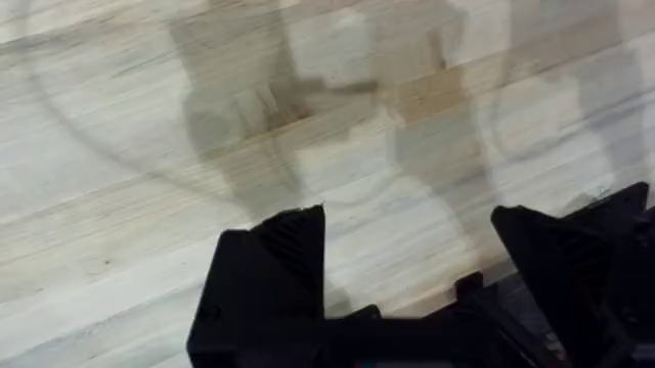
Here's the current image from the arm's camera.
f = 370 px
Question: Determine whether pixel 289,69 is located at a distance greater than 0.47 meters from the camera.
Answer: nope

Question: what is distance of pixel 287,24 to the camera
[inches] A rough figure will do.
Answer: About 14 inches from the camera.

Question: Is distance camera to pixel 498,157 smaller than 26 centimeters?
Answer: nope

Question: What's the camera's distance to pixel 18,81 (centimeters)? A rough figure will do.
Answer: 31 centimeters.

